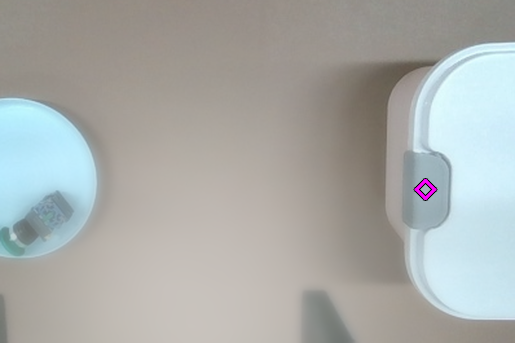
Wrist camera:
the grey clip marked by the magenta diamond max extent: 2.6 inches
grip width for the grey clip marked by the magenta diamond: 1.5 inches
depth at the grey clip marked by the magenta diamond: 16.2 inches
